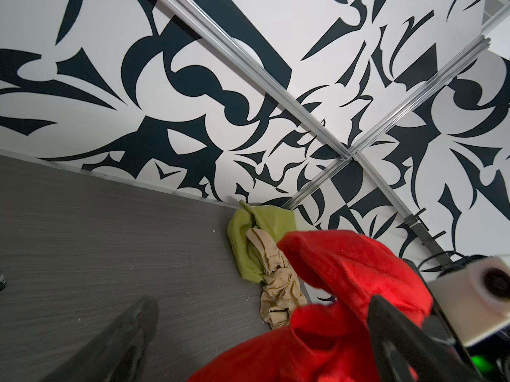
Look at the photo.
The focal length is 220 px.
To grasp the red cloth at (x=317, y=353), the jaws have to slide right.
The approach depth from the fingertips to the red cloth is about 2.0 centimetres.
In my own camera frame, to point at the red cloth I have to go down.
